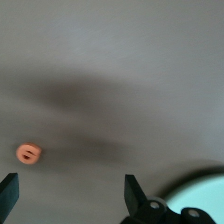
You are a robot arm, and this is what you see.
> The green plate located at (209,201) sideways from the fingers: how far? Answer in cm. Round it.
right by 17 centimetres
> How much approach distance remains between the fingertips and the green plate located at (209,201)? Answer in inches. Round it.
about 2 inches
